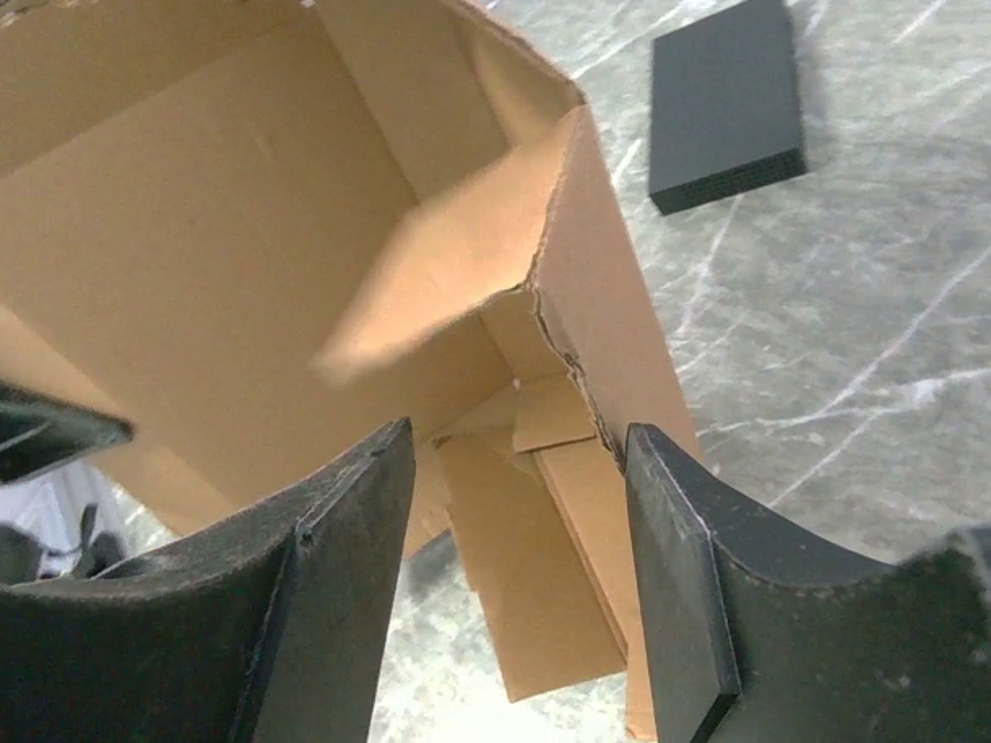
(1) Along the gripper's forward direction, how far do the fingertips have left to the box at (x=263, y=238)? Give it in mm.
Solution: ~169mm.
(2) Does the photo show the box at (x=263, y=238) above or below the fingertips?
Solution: Above.
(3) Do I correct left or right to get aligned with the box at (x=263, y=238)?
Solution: Left.
